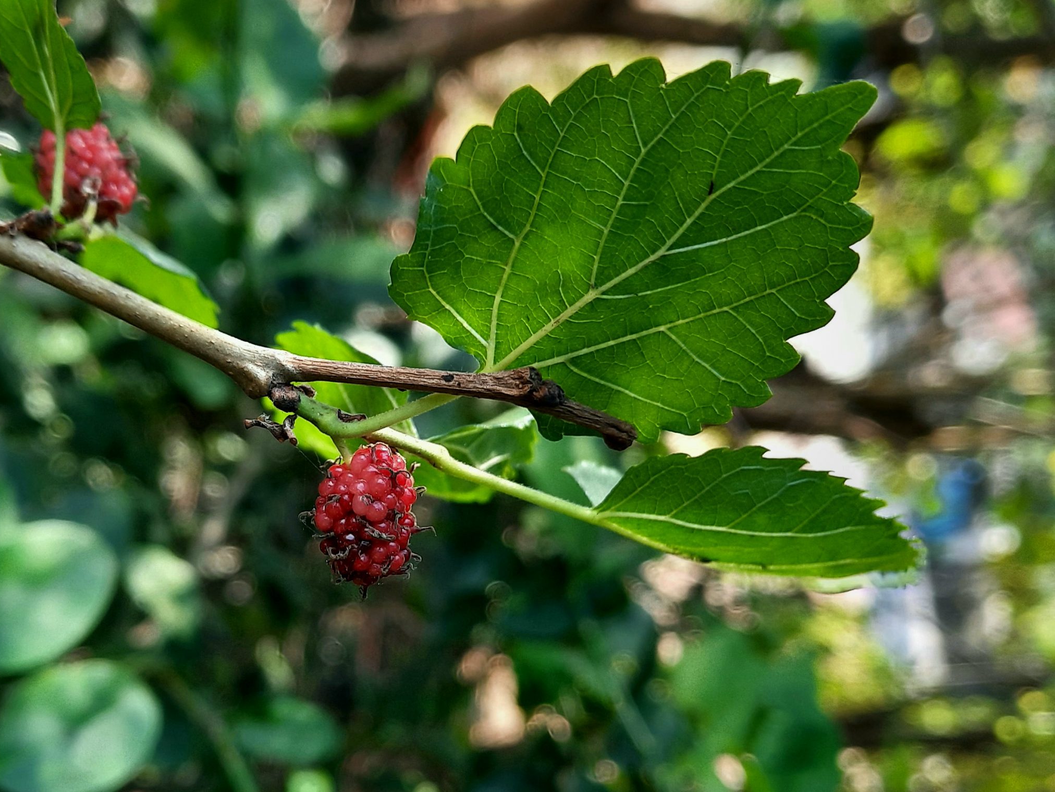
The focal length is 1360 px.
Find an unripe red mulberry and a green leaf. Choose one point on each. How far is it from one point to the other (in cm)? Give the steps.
Unripe red mulberry: at (367, 516), depth ≈ 18.2 cm
Green leaf: at (644, 236), depth ≈ 17.2 cm
Difference in the image plane ≈ 5.1 cm
Depth difference = 18.2 - 17.2 = 1.0 cm
Straight-line distance = √(difference in the image plane² + depth difference²) = √(5.1² + 1.0²) = 5.2 cm
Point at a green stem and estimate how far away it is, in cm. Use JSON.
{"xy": [445, 460], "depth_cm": 17.5}
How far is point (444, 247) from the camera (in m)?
0.177
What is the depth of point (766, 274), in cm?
16.8
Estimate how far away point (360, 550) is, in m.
0.186
